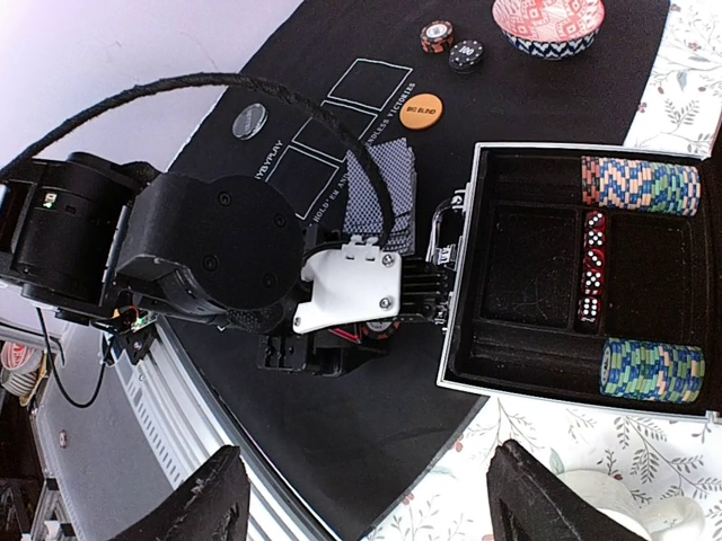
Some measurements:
<question>I wonder if the spot at <560, 289> is further away from the camera than the spot at <433, 193>. Return JSON.</question>
<answer>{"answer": false}</answer>
<question>How far is the spot at <577, 246> from where the picture was taken? [m] Return JSON.</question>
<answer>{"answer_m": 0.264}</answer>
<question>Which of the spot at <522, 239> and the spot at <161, 220> is at the greater distance from the camera? Return JSON.</question>
<answer>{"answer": "spot at <522, 239>"}</answer>
<question>More than 0.1 metres between the camera and the spot at <209, 490>? Return JSON.</question>
<answer>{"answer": false}</answer>
<question>Can you tell if the spot at <534, 158> is more than 0.4 metres away from the camera? Return JSON.</question>
<answer>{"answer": false}</answer>
<question>Straight-line distance, the spot at <209, 490> to the spot at <534, 158>? [m] Return JSON.</question>
<answer>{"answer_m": 0.318}</answer>
